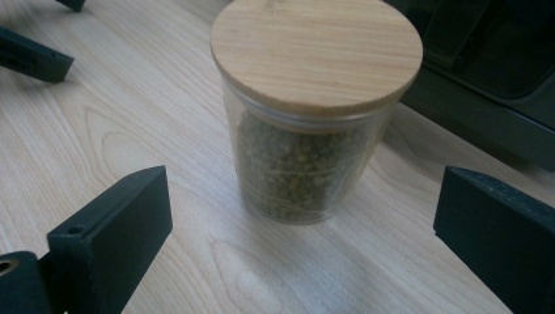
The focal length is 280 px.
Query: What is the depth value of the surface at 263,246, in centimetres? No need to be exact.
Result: 14 centimetres, roughly.
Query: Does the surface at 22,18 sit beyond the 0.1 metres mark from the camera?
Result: yes
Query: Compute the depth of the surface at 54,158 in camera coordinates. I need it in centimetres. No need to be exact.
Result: Looks like 17 centimetres.
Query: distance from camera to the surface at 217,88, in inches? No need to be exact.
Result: Close to 8 inches.
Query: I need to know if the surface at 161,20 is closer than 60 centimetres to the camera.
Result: yes
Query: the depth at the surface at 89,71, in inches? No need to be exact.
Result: 9 inches, roughly.
